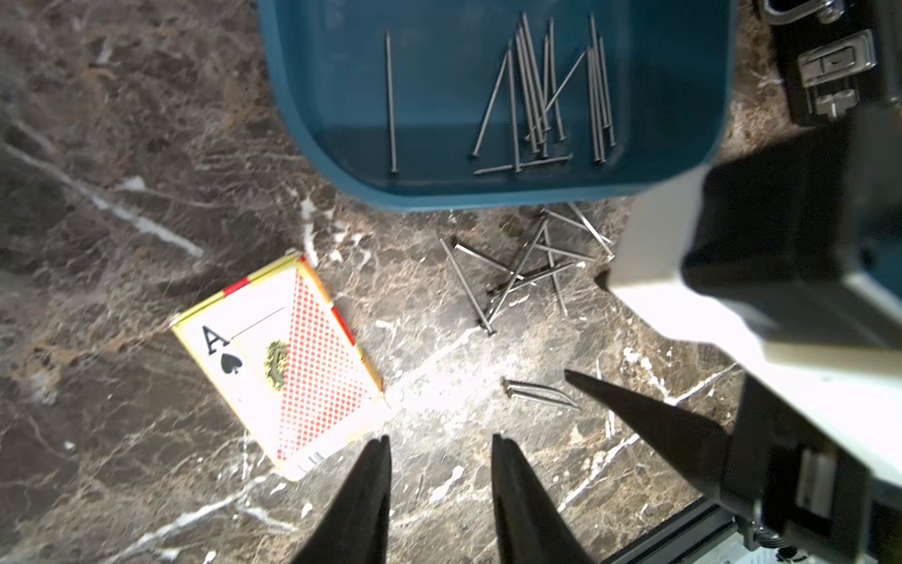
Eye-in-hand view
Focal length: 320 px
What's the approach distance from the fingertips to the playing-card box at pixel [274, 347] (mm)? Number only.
69
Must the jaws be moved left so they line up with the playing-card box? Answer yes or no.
Yes.
